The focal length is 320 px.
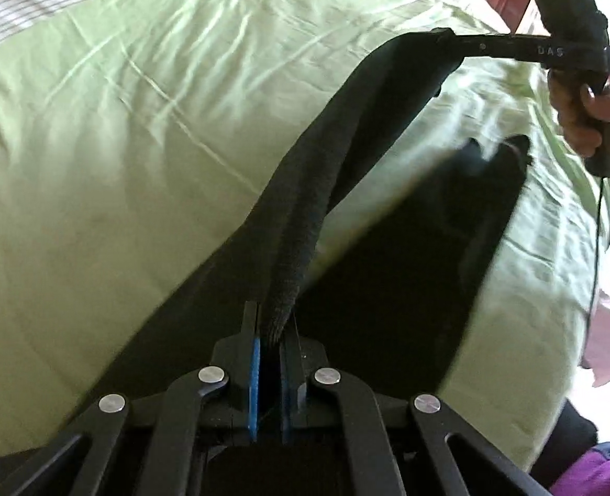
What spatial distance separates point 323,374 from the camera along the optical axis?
0.267 ft

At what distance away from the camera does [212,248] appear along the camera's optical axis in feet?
0.743

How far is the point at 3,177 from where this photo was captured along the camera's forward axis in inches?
7.82

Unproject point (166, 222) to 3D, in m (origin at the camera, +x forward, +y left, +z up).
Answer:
(0.230, 0.106, 0.019)

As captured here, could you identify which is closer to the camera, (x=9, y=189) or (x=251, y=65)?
(x=9, y=189)

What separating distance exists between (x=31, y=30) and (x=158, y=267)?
1.145 feet

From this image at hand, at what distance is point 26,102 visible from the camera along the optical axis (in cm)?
21.9

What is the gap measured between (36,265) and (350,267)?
0.240 m

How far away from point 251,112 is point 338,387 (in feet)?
0.843

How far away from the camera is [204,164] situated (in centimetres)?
25.1

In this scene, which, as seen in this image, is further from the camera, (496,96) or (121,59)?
(496,96)

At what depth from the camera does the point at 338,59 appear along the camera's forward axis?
31.5cm

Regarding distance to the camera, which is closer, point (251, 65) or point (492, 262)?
point (492, 262)

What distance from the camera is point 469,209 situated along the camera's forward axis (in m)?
0.248

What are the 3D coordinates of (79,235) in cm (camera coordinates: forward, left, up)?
(20.7, 17.4, 0.7)

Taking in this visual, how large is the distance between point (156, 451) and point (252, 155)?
23.6 centimetres

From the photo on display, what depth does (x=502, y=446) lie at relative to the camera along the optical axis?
7.31 inches

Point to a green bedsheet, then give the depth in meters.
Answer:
[108, 129], 0.251 meters
